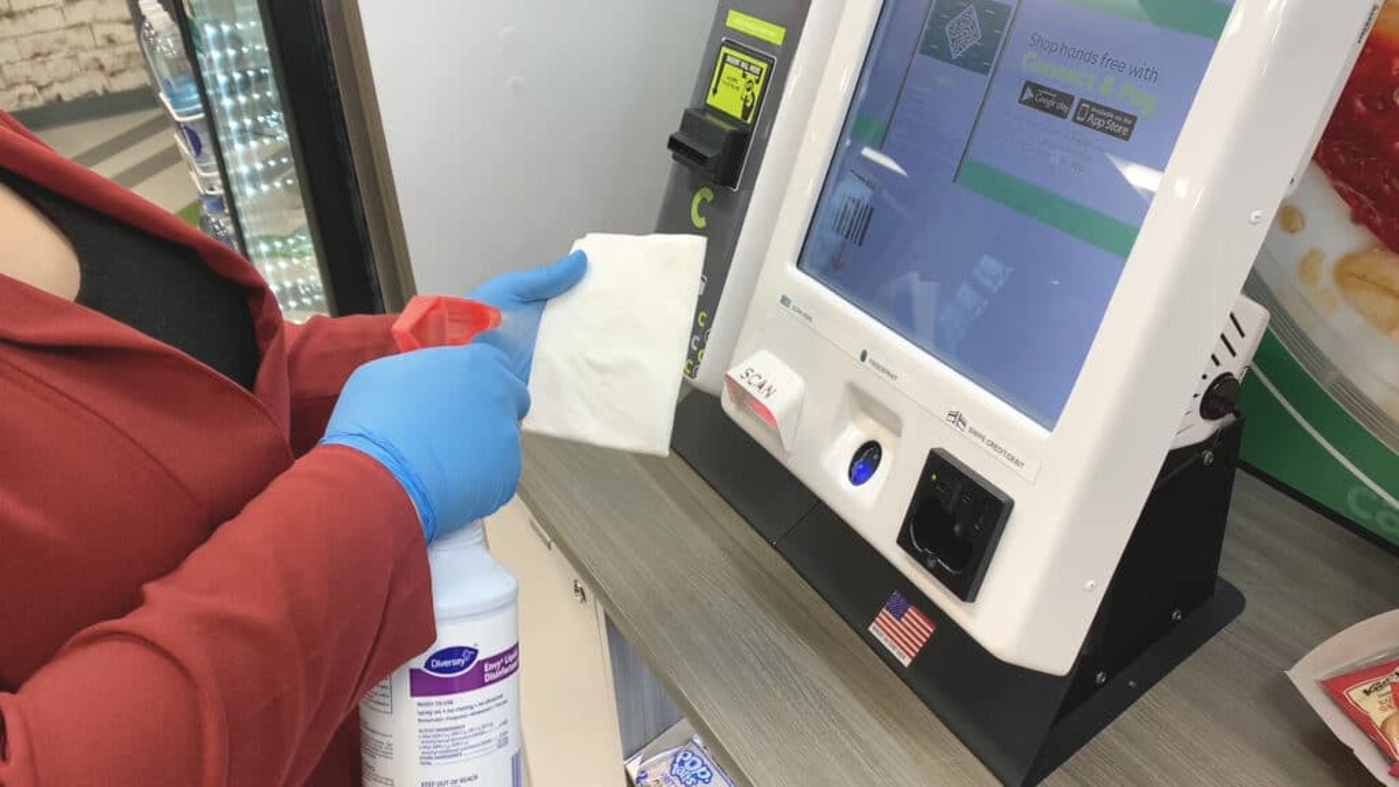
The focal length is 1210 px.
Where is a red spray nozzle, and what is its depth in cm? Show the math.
Pixel: (443, 323)
Edges: (394, 329), (500, 314)
Apparent span = √((500 - 394)² + (329 - 314)²) = 107 px
Real span ≈ 7.2 cm
Depth = focal length × real span / apparent span = 1210 × 7.2 / 107 = 81.4 cm
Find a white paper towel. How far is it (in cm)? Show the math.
Pixel: (618, 344)
Edges: (581, 440), (661, 235)
Apparent span = √((661 - 581)² + (440 - 235)²) = 220 px
Real span ≈ 14.9 cm
Depth = focal length × real span / apparent span = 1210 × 14.9 / 220 = 82.0 cm
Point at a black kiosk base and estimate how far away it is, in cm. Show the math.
Pixel: (954, 661)
Edges: (678, 451), (1207, 640)
Apparent span = √((1207 - 678)² + (640 - 451)²) = 562 px
Real span ≈ 36.2 cm
Depth = focal length × real span / apparent span = 1210 × 36.2 / 562 = 77.9 cm
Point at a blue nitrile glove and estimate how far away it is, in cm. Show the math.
Pixel: (439, 429)
Edges: (354, 373), (518, 482)
Apparent span = √((518 - 354)² + (482 - 373)²) = 197 px
Real span ≈ 11.5 cm
Depth = focal length × real span / apparent span = 1210 × 11.5 / 197 = 70.6 cm
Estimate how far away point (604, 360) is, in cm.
81.7
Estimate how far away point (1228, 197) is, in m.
0.596
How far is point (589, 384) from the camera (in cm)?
82.1
